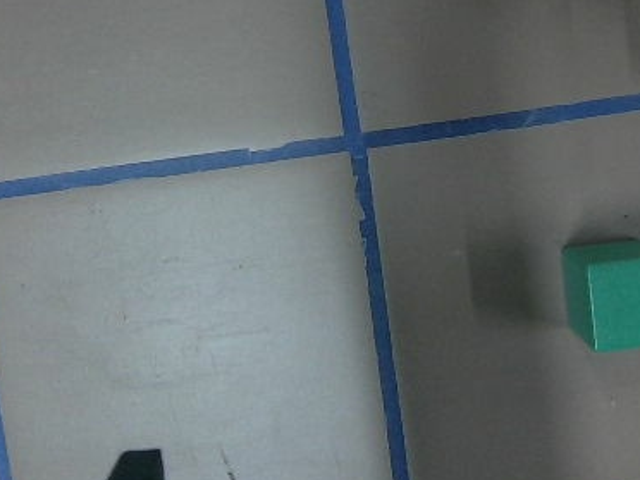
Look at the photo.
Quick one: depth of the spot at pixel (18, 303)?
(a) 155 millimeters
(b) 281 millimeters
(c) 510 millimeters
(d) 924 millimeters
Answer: (c) 510 millimeters
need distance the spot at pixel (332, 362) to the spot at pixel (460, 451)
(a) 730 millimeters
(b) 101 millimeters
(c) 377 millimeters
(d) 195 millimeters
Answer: (b) 101 millimeters
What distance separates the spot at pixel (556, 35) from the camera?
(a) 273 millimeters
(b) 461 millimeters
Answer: (b) 461 millimeters
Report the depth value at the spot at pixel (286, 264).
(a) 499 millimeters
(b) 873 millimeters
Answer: (a) 499 millimeters
